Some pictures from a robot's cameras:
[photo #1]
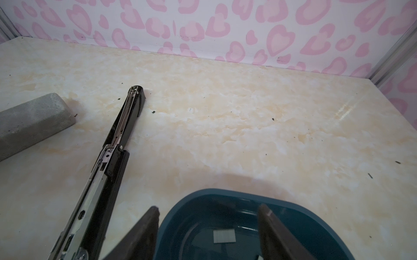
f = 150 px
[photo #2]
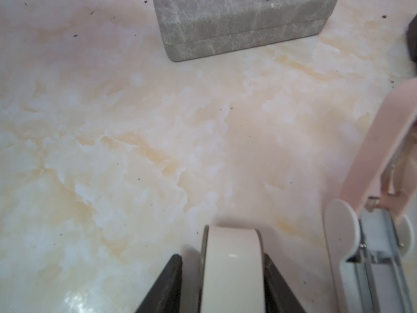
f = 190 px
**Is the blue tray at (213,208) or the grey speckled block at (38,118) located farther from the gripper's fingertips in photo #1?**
grey speckled block

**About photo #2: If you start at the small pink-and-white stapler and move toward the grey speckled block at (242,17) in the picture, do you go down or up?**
up

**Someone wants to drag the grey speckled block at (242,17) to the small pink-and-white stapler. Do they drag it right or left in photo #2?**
right

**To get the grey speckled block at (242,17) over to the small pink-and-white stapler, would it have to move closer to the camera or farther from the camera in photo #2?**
closer

